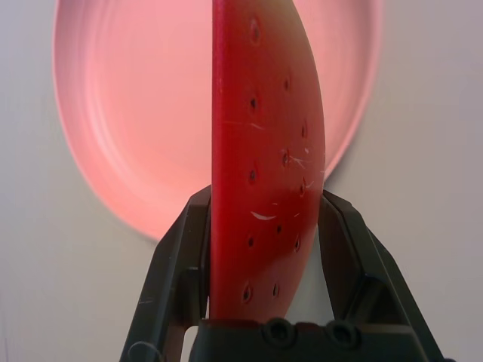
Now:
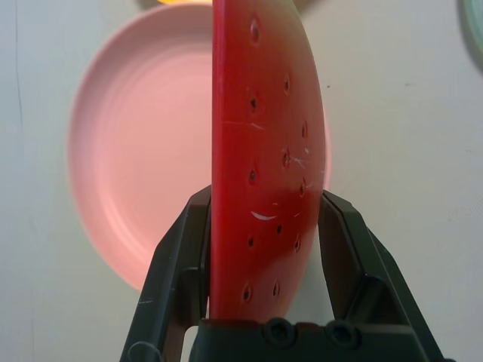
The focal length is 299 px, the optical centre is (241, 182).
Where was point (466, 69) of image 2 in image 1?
out of view
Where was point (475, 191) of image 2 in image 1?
[434, 75]
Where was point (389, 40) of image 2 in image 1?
out of view
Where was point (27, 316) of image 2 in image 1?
out of view
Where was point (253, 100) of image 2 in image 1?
on the gripper
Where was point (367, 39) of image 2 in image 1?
out of view
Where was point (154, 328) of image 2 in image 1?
on the gripper
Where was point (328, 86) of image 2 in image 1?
out of view
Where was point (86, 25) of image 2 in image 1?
out of view
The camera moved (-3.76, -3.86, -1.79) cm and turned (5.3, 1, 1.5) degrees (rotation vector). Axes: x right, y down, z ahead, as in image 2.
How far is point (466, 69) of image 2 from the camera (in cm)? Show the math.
In image 1: out of view, so can't triangulate
Depth by eye ≈ 14.1 cm
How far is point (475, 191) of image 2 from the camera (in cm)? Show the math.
In image 1: (434, 75)
Lens distortion: small
Without the rotation = (434, 75) rotated by (-5.3, -1, -1.5) degrees = (419, 102)
Disparity in y = 102 - 191 = -89 px
Pixels from centre = 102 - 182 = -80 px
Depth = (focal length · move down - pixels from centre · move ahead) / disparity = (299 · (-3.86) - (-80) · (-1.79)) / (-89) = (-1154.14 - 143.2) / (-89) = -1297.34 / (-89) = 14.6 cm
